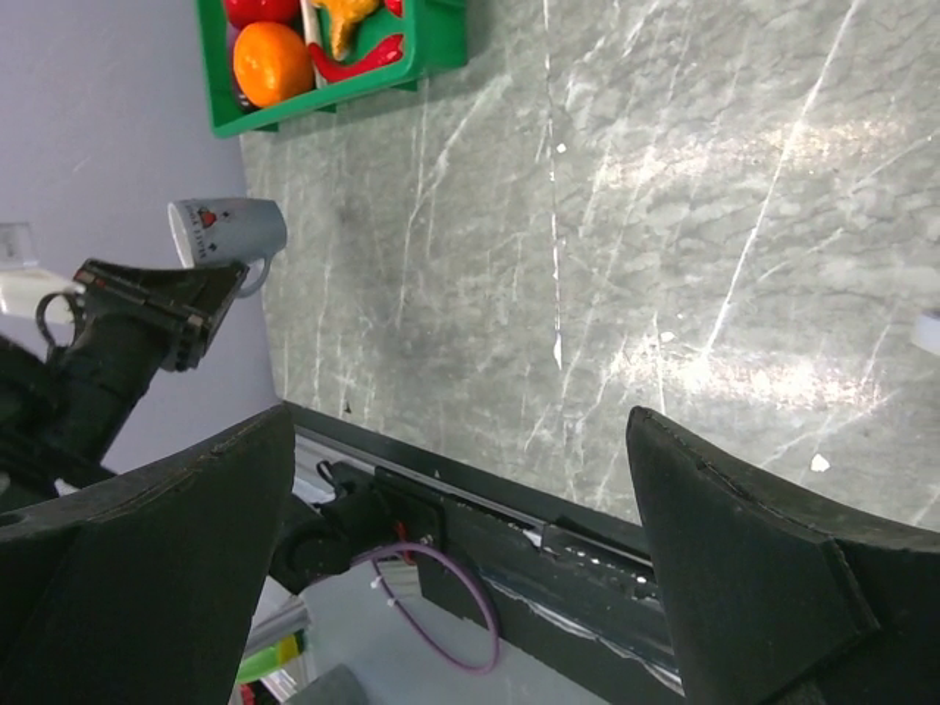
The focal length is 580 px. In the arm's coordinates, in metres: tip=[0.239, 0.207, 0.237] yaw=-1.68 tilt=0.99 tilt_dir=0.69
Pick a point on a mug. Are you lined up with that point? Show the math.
Mug: pixel (216, 231)
Where the gripper would land if lowered vertically: (798, 311)
Offset right in the picture ~ -0.426 m
Offset up in the picture ~ 0.030 m
Picture right, in the arm's axes = (cos(yaw), sin(yaw)) = (cos(-1.68), sin(-1.68)) = (-0.109, -0.994)
Picture up, in the arm's axes = (-sin(yaw), cos(yaw)) = (0.994, -0.109)
Move = offset right * picture right + offset up * picture up = -0.426 * (-0.109, -0.994) + 0.030 * (0.994, -0.109) = (0.076, 0.420) m
Target = tip + move = (0.239, 0.207) + (0.076, 0.420) = (0.315, 0.627) m
Length of the move = sqrt(0.076**2 + 0.420**2) = 0.427 m
Lined up (within 0.02 m)? 0.427 >= 0.02, so no
